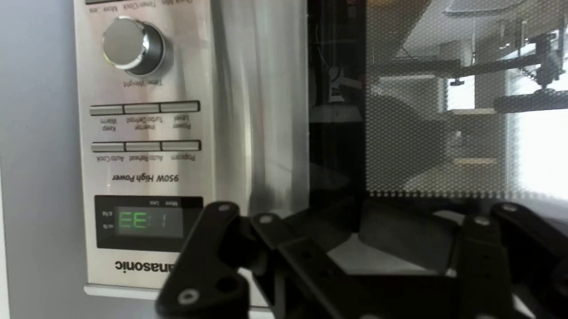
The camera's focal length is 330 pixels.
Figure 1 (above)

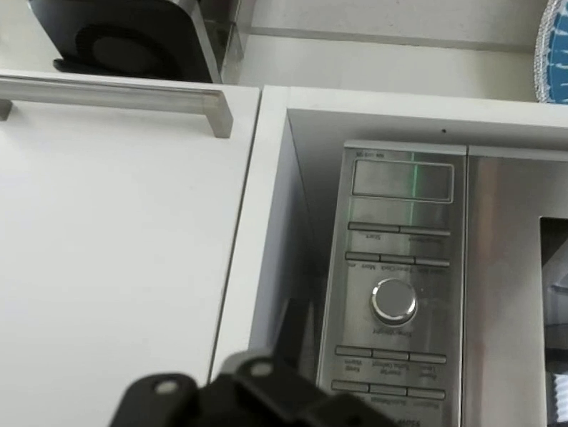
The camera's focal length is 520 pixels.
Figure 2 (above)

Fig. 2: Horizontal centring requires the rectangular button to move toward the left.
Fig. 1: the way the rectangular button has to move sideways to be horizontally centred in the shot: right.
